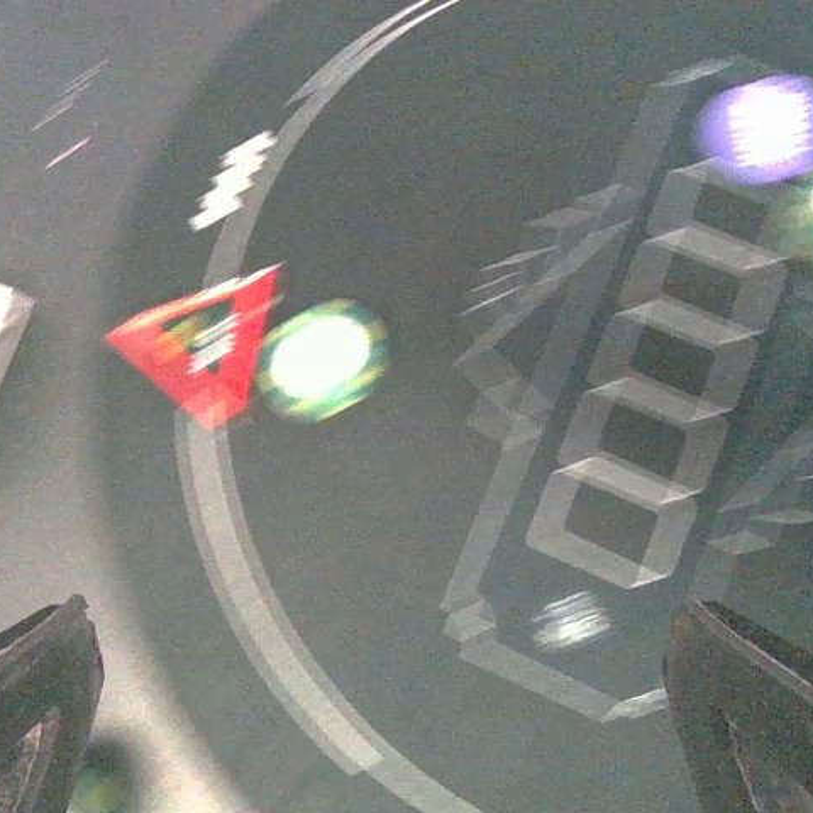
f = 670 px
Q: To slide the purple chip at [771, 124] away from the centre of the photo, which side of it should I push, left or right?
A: Left.
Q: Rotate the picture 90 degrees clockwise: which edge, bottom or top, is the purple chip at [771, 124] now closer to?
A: Bottom.
